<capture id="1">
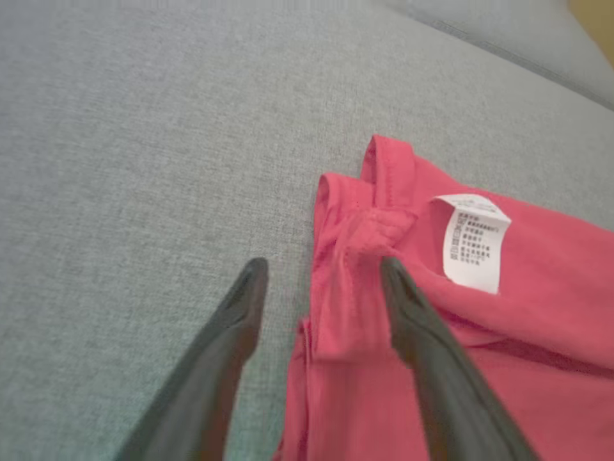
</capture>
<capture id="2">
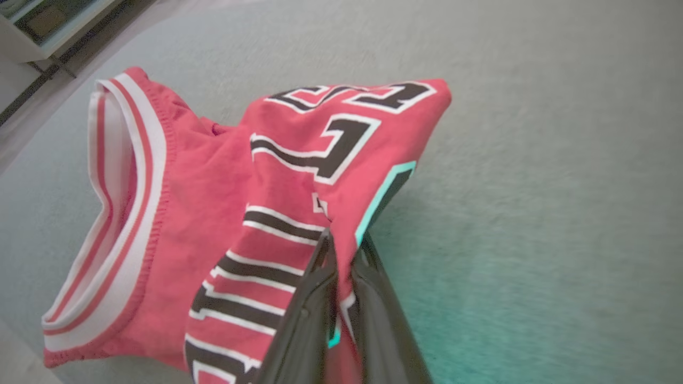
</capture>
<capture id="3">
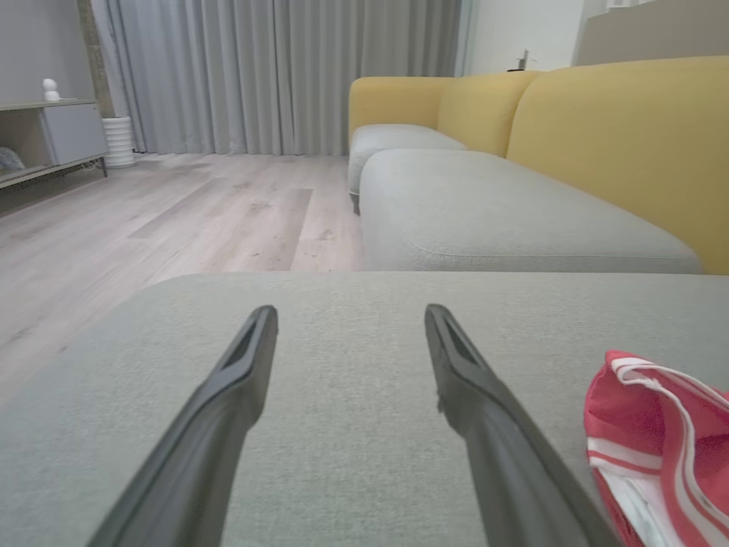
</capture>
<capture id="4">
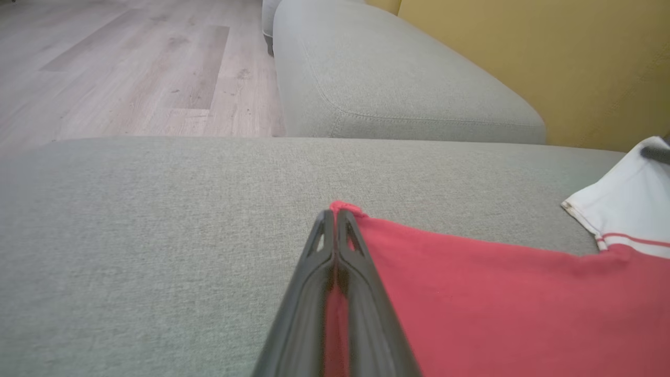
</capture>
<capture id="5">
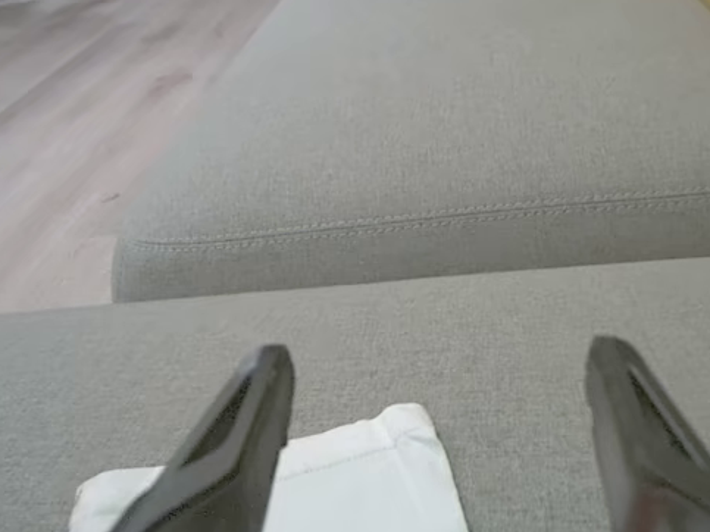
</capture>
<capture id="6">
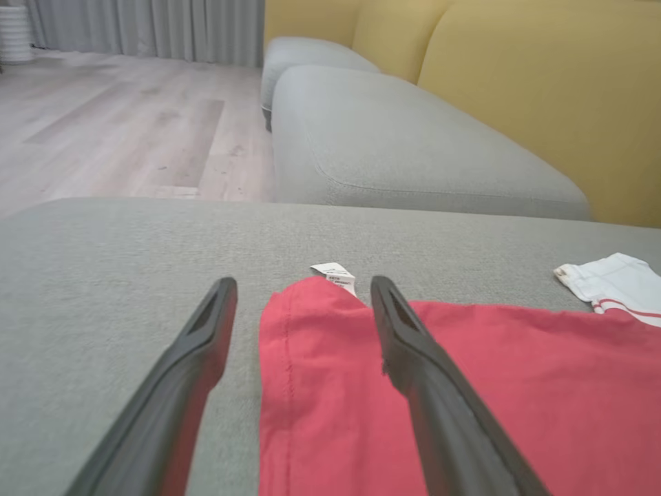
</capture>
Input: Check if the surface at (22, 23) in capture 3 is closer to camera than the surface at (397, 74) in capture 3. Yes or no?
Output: yes
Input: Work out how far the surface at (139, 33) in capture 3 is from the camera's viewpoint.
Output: 3.085 m
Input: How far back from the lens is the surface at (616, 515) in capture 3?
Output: 0.171 m
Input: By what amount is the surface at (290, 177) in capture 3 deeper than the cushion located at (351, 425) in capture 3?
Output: 2.421 m
